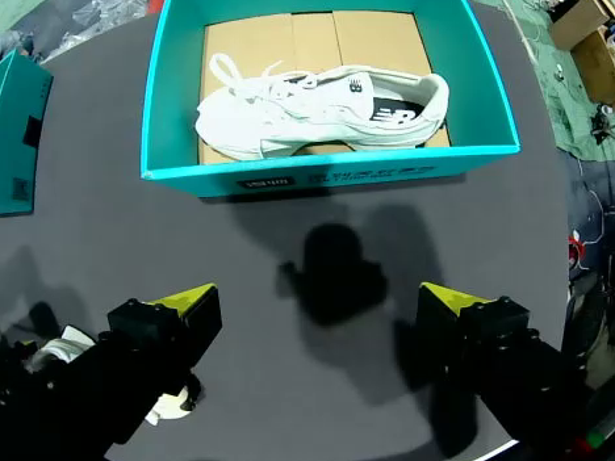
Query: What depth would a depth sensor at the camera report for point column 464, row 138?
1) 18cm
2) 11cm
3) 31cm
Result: 3)
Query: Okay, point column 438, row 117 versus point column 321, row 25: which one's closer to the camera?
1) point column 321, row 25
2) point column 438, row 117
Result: 2)
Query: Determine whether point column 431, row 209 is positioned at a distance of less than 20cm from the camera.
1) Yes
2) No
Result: 2)
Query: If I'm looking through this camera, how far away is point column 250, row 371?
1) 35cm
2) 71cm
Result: 1)
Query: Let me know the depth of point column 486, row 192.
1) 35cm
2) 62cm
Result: 1)
